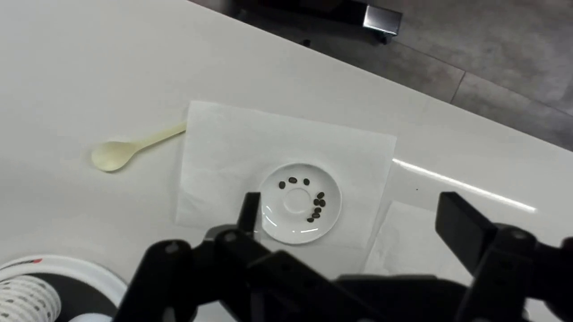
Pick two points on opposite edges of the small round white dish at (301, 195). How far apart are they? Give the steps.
True span ≈ 11.6 cm
Edges: (299, 163), (303, 243)
Span in pixels = √((303 - 299)² + (243 - 163)²) = 80 px
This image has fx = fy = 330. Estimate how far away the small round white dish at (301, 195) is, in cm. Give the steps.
Distance from the camera = focal length × true span / span in pixels = 330 × 11.6 / 80 = 47.9 cm
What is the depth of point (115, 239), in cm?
45.3
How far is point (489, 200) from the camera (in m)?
0.48
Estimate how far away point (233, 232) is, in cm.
11.7
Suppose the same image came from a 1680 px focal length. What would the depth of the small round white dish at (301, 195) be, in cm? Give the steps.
Distance from the camera = focal length × true span / span in pixels = 1680 × 11.6 / 80 = 243.6 cm
